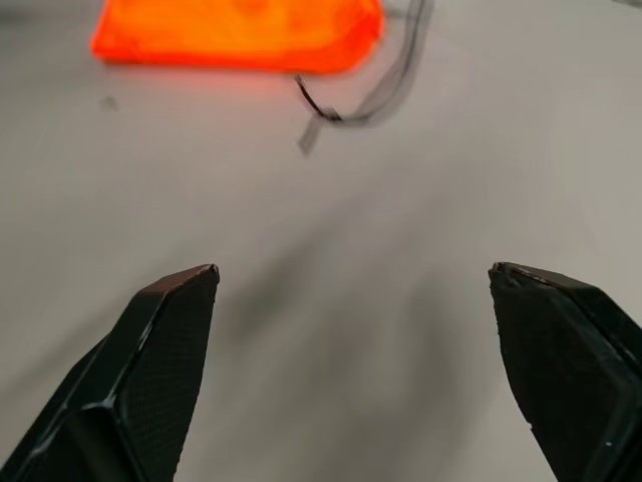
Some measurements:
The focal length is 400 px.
pixel (133, 43) depth from viewpoint: 23.4 cm
sensor-to-pixel (279, 317) distance: 14.5 cm
pixel (198, 354) ↔ pixel (279, 317) distance: 6.2 cm
camera range to pixel (548, 393): 7.2 cm
more remote of pixel (605, 302) and pixel (289, 76): pixel (289, 76)
dist pixel (524, 305) to pixel (605, 302): 1.6 cm
pixel (198, 354) camera range: 8.4 cm
distance camera to pixel (524, 305): 8.2 cm
